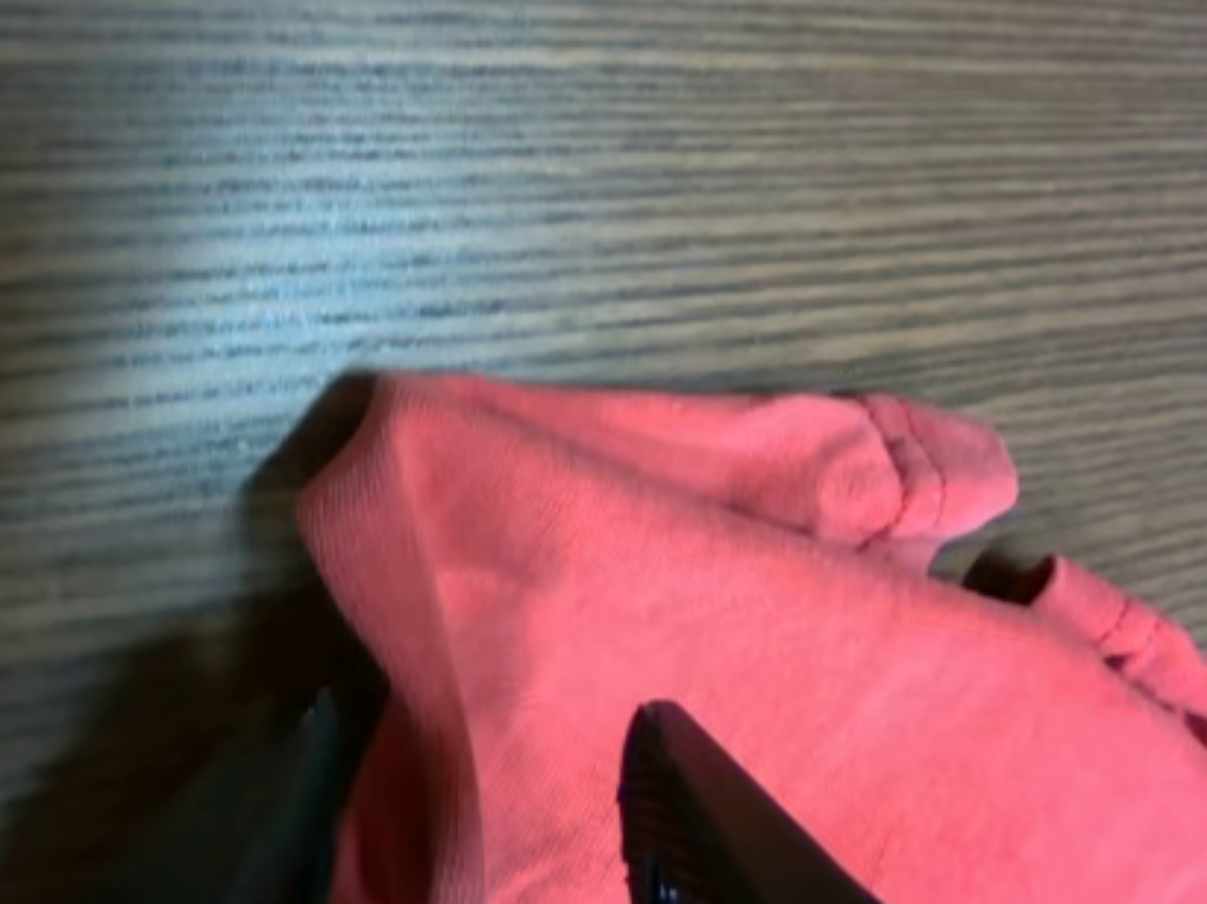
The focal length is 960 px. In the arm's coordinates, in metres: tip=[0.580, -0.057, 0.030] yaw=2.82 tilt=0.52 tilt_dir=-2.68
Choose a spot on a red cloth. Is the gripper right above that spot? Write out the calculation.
Red cloth: pixel (597, 553)
Going straight down, the gripper lands at: (430, 681)
Gap right in the image ≈ 0.022 m
Gap up in the image ≈ 0.013 m
Image right, in the arm's axes = (cos(yaw), sin(yaw)) = (cos(2.82), sin(2.82)) = (-0.949, 0.316)
Image up, in the arm's axes = (-sin(yaw), cos(yaw)) = (-0.316, -0.949)
Move = gap right × image right + gap up × image up = 0.022 × (-0.949, 0.316) + 0.013 × (-0.316, -0.949) = (-0.025, -0.005) m
New position = tip + move = (0.580, -0.057) + (-0.025, -0.005) = (0.555, -0.062) m
Length of the move = √((-0.025)² + (-0.005)²) = 0.025 m
Lined up (within 0.02 m)? 0.025 ≥ 0.02, so no
